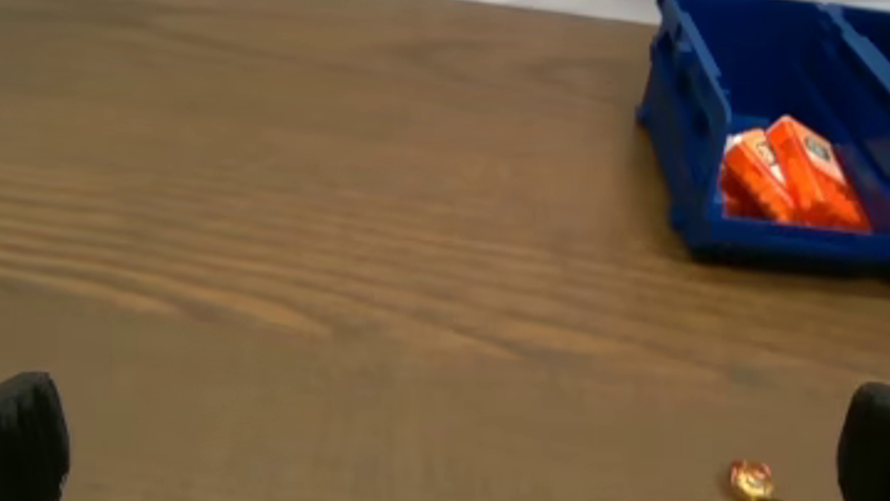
Current distance from fingertips to the orange pack near (x=826, y=197)? 332 mm
